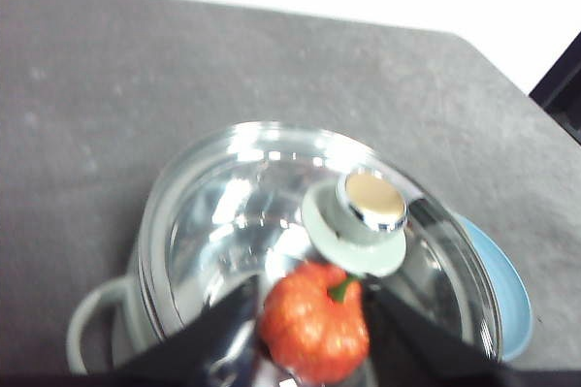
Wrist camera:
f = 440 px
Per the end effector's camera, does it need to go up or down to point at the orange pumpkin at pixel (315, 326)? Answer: Down
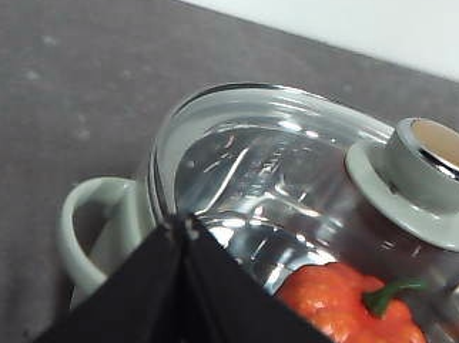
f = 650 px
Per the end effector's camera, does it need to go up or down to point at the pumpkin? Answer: Down
